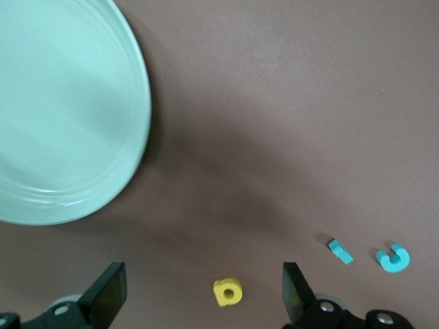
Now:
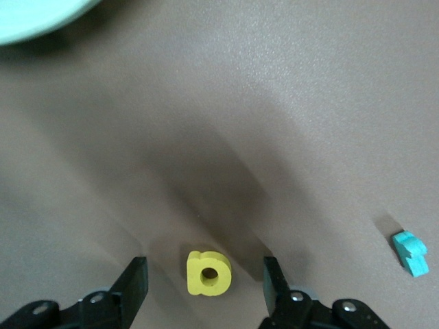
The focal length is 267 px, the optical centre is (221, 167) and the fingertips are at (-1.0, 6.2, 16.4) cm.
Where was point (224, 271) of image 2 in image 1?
[237, 289]
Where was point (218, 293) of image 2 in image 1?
[235, 302]
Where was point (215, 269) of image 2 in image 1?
[231, 289]
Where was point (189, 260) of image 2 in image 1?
[215, 287]
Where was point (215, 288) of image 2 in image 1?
[233, 300]
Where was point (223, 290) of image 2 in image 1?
[238, 300]
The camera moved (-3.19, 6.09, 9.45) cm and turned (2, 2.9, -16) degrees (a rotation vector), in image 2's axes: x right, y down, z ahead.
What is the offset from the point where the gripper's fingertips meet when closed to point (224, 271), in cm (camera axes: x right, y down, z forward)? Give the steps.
Same point in image 1: (237, 289)
Lens distortion: small
Corrected for the turn = (237, 289) rotated by (-2, -2.9, 16) degrees = (188, 298)
Disparity in x = 188 - 224 = -36 px
Pixels from centre = 188 - 221 = -33 px
Depth = (focal length * move right - pixels from centre * move ahead) / disparity = (267 * (-3.19) - (-33) * 9.45) / (-36) = (-851.73 - (-311.85)) / (-36) = -539.88 / (-36) = 15.0 cm
Right of the camera = (x - centre x) * depth / focal length = (224 - 221) * 15.0 / 267 = 0.2 cm
Down from the camera = (y - centre y) * depth / focal length = (271 - 167) * 15.0 / 267 = 5.8 cm
Offset = (right, down, depth) - fingertips = (0.2, 5.8, 15.0) - (-1.0, 6.2, 16.4) = (1.2, -0.4, -1.4) cm
Between the fingers? yes
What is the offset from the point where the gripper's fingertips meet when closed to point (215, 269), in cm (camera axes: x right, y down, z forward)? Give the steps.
Same point in image 1: (231, 289)
Lens distortion: small
Corrected for the turn = (231, 289) rotated by (-2, -2.9, 16) degrees = (182, 297)
Disparity in x = 182 - 215 = -33 px
Pixels from centre = 182 - 221 = -39 px
Depth = (focal length * move right - pixels from centre * move ahead) / disparity = (267 * (-3.19) - (-39) * 9.45) / (-33) = (-851.73 - (-368.55)) / (-33) = -483.18 / (-33) = 14.6 cm
Right of the camera = (x - centre x) * depth / focal length = (215 - 221) * 14.6 / 267 = -0.3 cm
Down from the camera = (y - centre y) * depth / focal length = (269 - 167) * 14.6 / 267 = 5.6 cm
Offset = (right, down, depth) - fingertips = (-0.3, 5.6, 14.6) - (-1.0, 6.2, 16.4) = (0.7, -0.6, -1.8) cm
Between the fingers? yes
